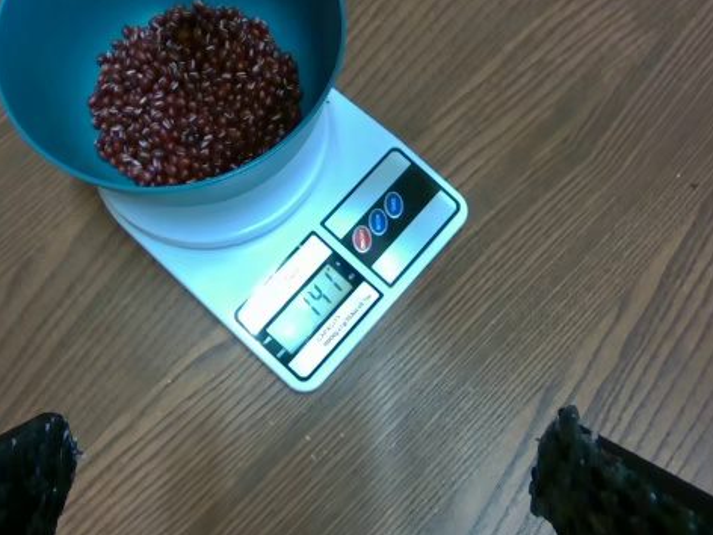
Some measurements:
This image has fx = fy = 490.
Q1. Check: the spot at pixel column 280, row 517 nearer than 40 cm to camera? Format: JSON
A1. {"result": true}

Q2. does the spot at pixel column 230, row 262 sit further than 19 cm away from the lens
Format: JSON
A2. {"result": true}

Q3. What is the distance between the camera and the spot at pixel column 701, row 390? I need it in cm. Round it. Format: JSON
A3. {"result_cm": 30}

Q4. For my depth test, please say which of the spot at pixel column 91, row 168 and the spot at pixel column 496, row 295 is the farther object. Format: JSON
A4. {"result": "spot at pixel column 496, row 295"}

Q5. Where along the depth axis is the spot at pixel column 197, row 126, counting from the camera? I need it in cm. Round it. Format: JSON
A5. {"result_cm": 26}

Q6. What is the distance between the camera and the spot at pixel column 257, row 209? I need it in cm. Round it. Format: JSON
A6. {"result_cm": 27}

